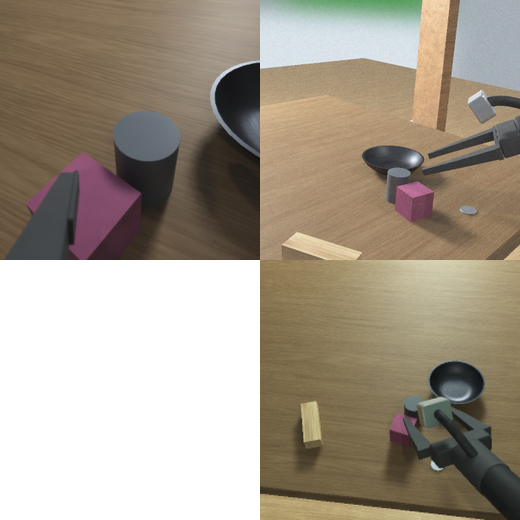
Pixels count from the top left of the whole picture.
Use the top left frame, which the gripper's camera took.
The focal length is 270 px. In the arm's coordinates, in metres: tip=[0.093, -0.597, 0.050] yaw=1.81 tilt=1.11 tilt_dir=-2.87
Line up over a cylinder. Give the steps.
Cylinder: at (147, 154)
Going straight down, the gripper lands at: (162, 245)
Gap right in the image: about -0.005 m
Gap up in the image: about 0.026 m
Image right, in the arm's axes = (cos(yaw), sin(yaw)) = (cos(1.81), sin(1.81)) = (-0.237, 0.972)
Image up, in the arm's axes = (-sin(yaw), cos(yaw)) = (-0.972, -0.237)
Move = gap right * image right + gap up * image up = -0.005 * (-0.237, 0.972) + 0.026 * (-0.972, -0.237) = (-0.024, -0.011) m
Goal = tip + move = (0.093, -0.597) + (-0.024, -0.011) = (0.069, -0.608) m
Length of the move = sqrt((-0.024)^2 + (-0.011)^2) = 0.026 m
Lined up to begin with (within 0.02 m)? 0.026 >= 0.02, so no
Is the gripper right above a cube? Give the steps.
Cube: at (99, 217)
Going straight down, the gripper lands at: (162, 245)
Gap right in the image: about -0.030 m
Gap up in the image: about -0.001 m
Image right, in the arm's axes = (cos(yaw), sin(yaw)) = (cos(1.81), sin(1.81)) = (-0.237, 0.972)
Image up, in the arm's axes = (-sin(yaw), cos(yaw)) = (-0.972, -0.237)
Move = gap right * image right + gap up * image up = -0.030 * (-0.237, 0.972) + (-0.001) * (-0.972, -0.237) = (0.008, -0.029) m
Goal = tip + move = (0.093, -0.597) + (0.008, -0.029) = (0.101, -0.626) m
Length of the move = sqrt(0.008^2 + (-0.029)^2) = 0.030 m
Lined up (within 0.02 m)? 0.030 >= 0.02, so no
